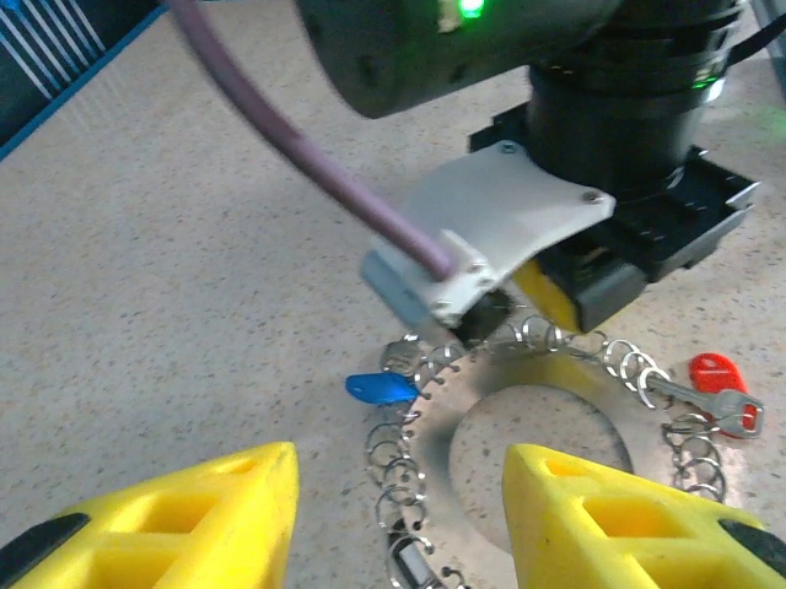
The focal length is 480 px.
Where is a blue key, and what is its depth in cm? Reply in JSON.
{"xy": [383, 387], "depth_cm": 25.5}
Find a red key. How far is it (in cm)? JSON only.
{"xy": [714, 373], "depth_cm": 24.9}
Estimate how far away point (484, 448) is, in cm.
24.6
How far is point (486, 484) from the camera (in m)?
0.235
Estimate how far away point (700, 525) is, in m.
0.062
